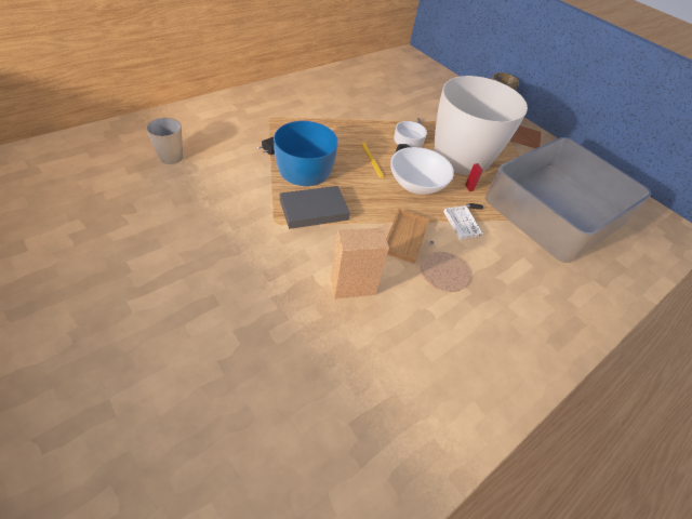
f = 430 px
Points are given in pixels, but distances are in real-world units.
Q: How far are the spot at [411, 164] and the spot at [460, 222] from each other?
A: Around 19 cm.
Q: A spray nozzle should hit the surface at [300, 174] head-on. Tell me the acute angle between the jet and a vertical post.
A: Around 82°.
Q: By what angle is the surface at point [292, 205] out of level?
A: Around 0°.
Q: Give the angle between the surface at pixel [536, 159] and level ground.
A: Around 90°.
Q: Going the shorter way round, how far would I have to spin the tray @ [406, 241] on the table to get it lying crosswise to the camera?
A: Around 70°.
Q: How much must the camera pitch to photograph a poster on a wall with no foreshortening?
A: Around 50°.
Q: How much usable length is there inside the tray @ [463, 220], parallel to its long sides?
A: Around 8 cm.
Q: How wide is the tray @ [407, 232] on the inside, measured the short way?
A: Around 6 cm.
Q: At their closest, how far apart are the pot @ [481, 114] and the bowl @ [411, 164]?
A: Around 2 cm.
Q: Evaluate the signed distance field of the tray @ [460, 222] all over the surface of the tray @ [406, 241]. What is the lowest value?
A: Around 5 cm.
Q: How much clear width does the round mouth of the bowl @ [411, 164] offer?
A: Around 14 cm.
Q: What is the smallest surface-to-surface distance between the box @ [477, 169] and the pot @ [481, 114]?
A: Around 2 cm.
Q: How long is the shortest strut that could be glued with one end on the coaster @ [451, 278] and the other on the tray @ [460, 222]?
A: Around 5 cm.
